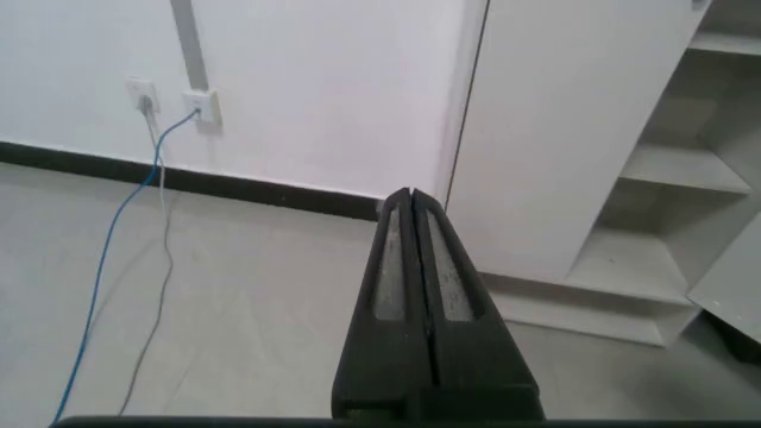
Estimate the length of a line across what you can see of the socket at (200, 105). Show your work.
Real size ~ 5.6 cm
Edge pixels: (200, 92), (202, 122)
Size in pixels = sqrt((202 - 200)**2 + (122 - 92)**2) = 30 px
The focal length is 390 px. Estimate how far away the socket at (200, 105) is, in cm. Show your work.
Depth = focal length * real size / size in pixels = 390 * 5.6 / 30 = 72.8 cm
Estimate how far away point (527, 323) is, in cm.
70.1
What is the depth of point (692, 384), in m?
0.63
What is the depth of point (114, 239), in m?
0.79
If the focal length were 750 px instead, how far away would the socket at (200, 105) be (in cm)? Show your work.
Depth = focal length * real size / size in pixels = 750 * 5.6 / 30 = 140.0 cm
